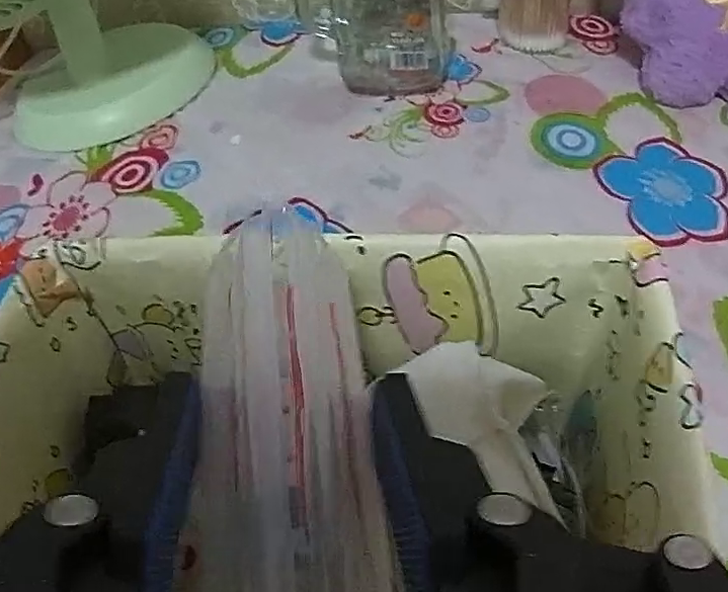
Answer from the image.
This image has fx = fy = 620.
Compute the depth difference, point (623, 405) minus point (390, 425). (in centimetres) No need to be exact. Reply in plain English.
Measured from the camera, point (623, 405) sits behind point (390, 425) by 6 cm.
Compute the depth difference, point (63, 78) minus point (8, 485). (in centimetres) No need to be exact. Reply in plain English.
Measured from the camera, point (63, 78) sits behind point (8, 485) by 28 cm.
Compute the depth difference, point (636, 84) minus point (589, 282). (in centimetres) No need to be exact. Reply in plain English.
Measured from the camera, point (636, 84) sits behind point (589, 282) by 22 cm.
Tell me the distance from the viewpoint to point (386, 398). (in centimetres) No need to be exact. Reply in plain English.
The scene depth at point (386, 398) is 12 cm.
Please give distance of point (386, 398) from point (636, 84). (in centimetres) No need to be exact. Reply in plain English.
The Euclidean distance from point (386, 398) to point (636, 84) measures 38 cm.
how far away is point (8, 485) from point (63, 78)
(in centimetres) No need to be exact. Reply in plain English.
The Euclidean distance from point (63, 78) to point (8, 485) measures 39 cm.
